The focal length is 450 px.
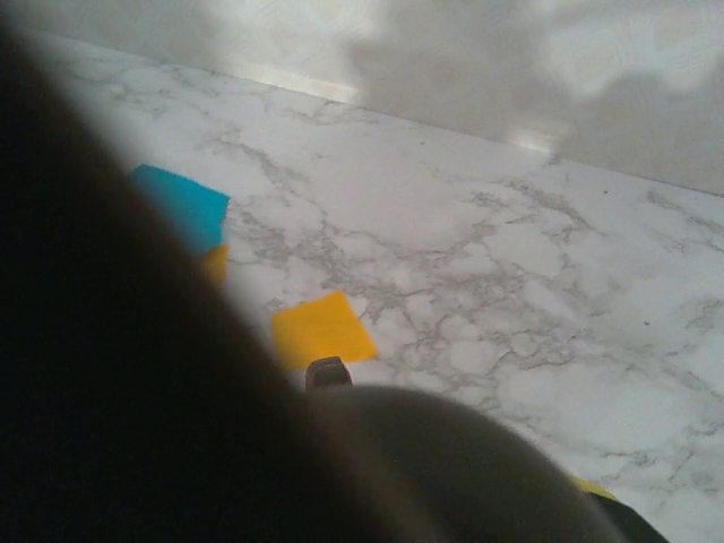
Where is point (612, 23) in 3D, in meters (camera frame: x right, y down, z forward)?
(0.157, -0.158, 0.276)

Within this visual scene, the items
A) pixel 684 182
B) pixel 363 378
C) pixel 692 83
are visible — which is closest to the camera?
pixel 363 378

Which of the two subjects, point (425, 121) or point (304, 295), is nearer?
point (304, 295)

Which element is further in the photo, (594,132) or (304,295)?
(594,132)

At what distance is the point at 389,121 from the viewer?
1.246 feet

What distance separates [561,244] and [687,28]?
15.1cm

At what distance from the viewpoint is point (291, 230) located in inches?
12.61

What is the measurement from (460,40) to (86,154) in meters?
0.289

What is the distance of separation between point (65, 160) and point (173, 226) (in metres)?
0.107

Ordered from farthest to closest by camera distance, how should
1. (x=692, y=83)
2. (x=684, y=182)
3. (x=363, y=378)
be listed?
1. (x=684, y=182)
2. (x=692, y=83)
3. (x=363, y=378)

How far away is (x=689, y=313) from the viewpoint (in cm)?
31.9

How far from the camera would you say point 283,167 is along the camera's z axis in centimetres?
34.6

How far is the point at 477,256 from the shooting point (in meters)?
0.325

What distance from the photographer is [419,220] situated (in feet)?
1.099

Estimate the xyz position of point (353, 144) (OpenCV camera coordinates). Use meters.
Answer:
(-0.007, -0.107, 0.364)

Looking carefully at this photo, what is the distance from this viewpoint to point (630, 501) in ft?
0.838

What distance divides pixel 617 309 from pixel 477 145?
170mm

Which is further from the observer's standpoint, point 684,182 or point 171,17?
point 684,182

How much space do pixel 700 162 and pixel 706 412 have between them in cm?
19.6

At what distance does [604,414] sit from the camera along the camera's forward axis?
0.913 feet

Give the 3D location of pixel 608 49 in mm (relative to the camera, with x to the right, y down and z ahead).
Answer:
(162, -149, 290)

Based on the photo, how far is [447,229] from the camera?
33.3cm

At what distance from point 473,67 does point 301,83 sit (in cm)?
14.4
